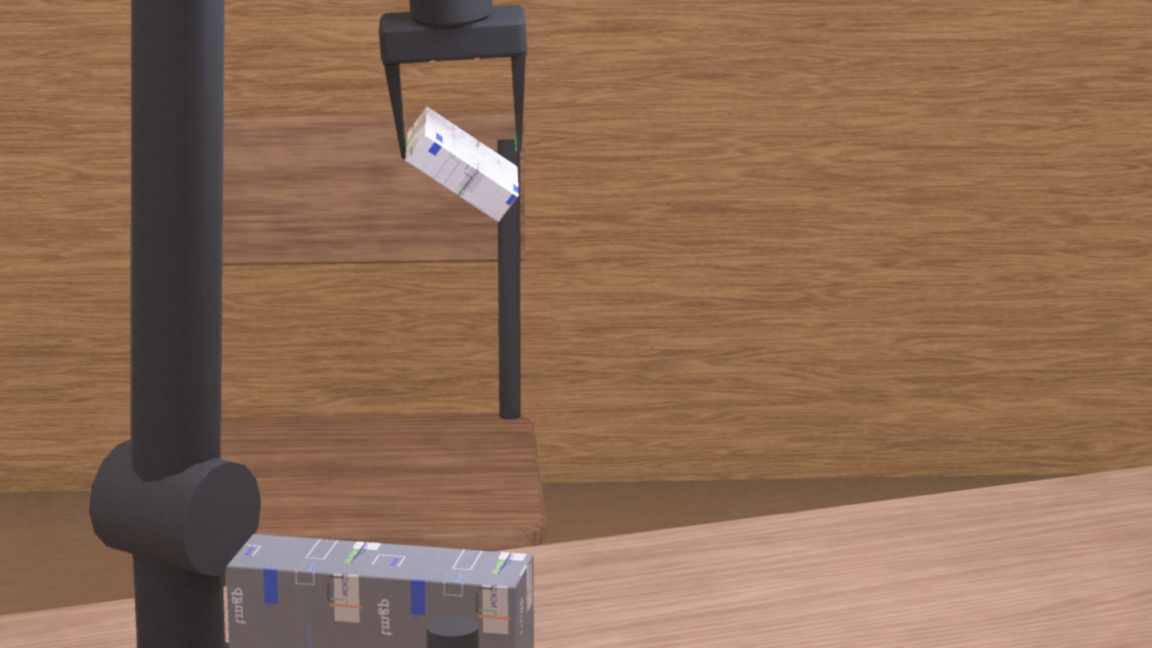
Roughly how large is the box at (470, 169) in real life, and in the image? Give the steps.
Physical span ≈ 10.1 cm
Edge pixels: (409, 129), (515, 199)
Apparent span = √((515 - 409)² + (199 - 129)²) = 127 px
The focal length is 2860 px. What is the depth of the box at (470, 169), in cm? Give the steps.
Distance from the camera = focal length × physical span / apparent span = 2860 × 10.1 / 127 = 227.4 cm
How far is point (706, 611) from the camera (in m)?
2.237
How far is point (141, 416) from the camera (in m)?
1.976
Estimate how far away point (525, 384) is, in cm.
466.8
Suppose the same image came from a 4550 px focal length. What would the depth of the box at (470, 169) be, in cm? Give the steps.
Distance from the camera = focal length × physical span / apparent span = 4550 × 10.1 / 127 = 361.9 cm
